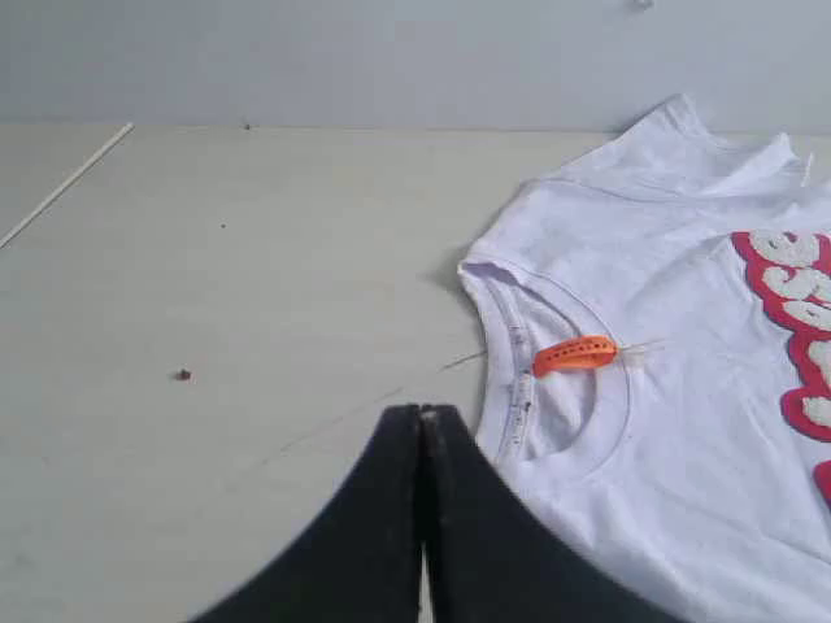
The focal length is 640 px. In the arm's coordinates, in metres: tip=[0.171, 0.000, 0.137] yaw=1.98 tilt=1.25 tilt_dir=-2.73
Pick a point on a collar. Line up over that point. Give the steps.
Collar: at (520, 377)
Where the gripper would land: below the picture
Gap right in the picture ≈ 0.063 m
Gap up in the picture ≈ 0.182 m
Picture right, in the arm's axes = (cos(yaw), sin(yaw)) = (cos(1.98), sin(1.98)) = (-0.398, 0.917)
Picture up, in the arm's axes = (-sin(yaw), cos(yaw)) = (-0.917, -0.398)
Move = gap right · picture right + gap up · picture up = 0.063 · (-0.398, 0.917) + 0.182 · (-0.917, -0.398) = (-0.192, -0.015) m
New position = tip + move = (0.171, 0.000) + (-0.192, -0.015) = (-0.021, -0.015) m
Distance to move = √((-0.192)² + (-0.015)²) = 0.193 m
Lined up already (within 0.02 m)? 0.193 ≥ 0.02, so no
